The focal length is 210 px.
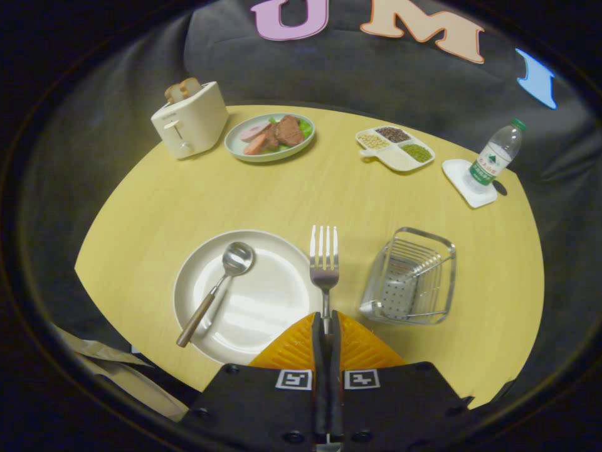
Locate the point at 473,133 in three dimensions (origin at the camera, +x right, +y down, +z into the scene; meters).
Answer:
(0.514, -0.345, 0.399)

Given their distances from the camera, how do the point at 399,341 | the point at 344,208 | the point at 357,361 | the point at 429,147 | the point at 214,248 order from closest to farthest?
the point at 357,361 < the point at 399,341 < the point at 214,248 < the point at 344,208 < the point at 429,147

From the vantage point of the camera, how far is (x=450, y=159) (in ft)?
1.249

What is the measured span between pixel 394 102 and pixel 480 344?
719 mm

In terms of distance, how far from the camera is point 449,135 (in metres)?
0.464

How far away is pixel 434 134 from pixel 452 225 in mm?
424

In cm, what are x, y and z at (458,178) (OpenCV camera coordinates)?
(33.3, -12.4, 33.7)

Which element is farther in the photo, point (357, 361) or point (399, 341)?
point (399, 341)

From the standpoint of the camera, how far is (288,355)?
82 mm

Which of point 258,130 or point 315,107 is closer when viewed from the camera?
point 258,130

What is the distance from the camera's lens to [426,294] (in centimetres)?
22.7

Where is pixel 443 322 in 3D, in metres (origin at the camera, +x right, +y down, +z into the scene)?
(0.200, 0.162, 0.212)

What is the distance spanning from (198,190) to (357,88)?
0.551 m

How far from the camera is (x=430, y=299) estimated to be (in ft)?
0.714

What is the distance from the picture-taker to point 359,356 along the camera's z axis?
77mm

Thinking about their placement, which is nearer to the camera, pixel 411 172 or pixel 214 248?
pixel 214 248

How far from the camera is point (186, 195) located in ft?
1.235

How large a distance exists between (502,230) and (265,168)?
519 mm

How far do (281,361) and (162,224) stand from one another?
0.391m

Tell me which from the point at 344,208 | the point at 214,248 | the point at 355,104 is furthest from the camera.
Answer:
the point at 355,104

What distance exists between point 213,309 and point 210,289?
35 mm

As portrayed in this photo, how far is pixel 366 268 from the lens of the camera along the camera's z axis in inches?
10.68

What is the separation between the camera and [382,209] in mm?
320
